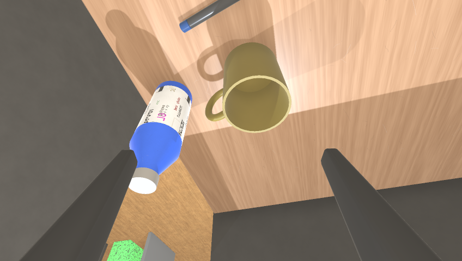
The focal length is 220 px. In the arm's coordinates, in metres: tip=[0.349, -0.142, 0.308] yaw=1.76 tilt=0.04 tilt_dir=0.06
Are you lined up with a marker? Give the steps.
Marker: at (205, 14)
Spot straight below the gripper: (229, 32)
Error right in the image: about -0.030 m
Error up in the image: about 0.025 m
Image right, in the arm's axes = (cos(yaw), sin(yaw)) = (cos(1.76), sin(1.76)) = (-0.188, 0.982)
Image up, in the arm's axes = (-sin(yaw), cos(yaw)) = (-0.982, -0.188)
Move = error right * image right + error up * image up = -0.030 * (-0.188, 0.982) + 0.025 * (-0.982, -0.188) = (-0.019, -0.034) m
Target = tip + move = (0.349, -0.142) + (-0.019, -0.034) = (0.330, -0.176) m
Distance to move = sqrt((-0.019)^2 + (-0.034)^2) = 0.039 m
Lined up (within 0.02 m)? 0.039 >= 0.02, so no
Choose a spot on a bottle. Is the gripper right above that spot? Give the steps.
Bottle: at (159, 135)
Spot straight below the gripper: (229, 32)
Error right in the image: about -0.081 m
Error up in the image: about -0.077 m
Image right, in the arm's axes = (cos(yaw), sin(yaw)) = (cos(1.76), sin(1.76)) = (-0.188, 0.982)
Image up, in the arm's axes = (-sin(yaw), cos(yaw)) = (-0.982, -0.188)
Move = error right * image right + error up * image up = -0.081 * (-0.188, 0.982) + (-0.077) * (-0.982, -0.188) = (0.091, -0.065) m
Target = tip + move = (0.349, -0.142) + (0.091, -0.065) = (0.440, -0.207) m
Distance to move = sqrt(0.091^2 + (-0.065)^2) = 0.112 m
Lined up (within 0.02 m)? 0.112 >= 0.02, so no
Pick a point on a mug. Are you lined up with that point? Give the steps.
Mug: at (254, 94)
Spot straight below the gripper: (229, 32)
Error right in the image: about 0.038 m
Error up in the image: about -0.092 m
Image right, in the arm's axes = (cos(yaw), sin(yaw)) = (cos(1.76), sin(1.76)) = (-0.188, 0.982)
Image up, in the arm's axes = (-sin(yaw), cos(yaw)) = (-0.982, -0.188)
Move = error right * image right + error up * image up = 0.038 * (-0.188, 0.982) + (-0.092) * (-0.982, -0.188) = (0.083, 0.055) m
Target = tip + move = (0.349, -0.142) + (0.083, 0.055) = (0.432, -0.087) m
Distance to move = sqrt(0.083^2 + 0.055^2) = 0.100 m
Lined up (within 0.02 m)? 0.100 >= 0.02, so no
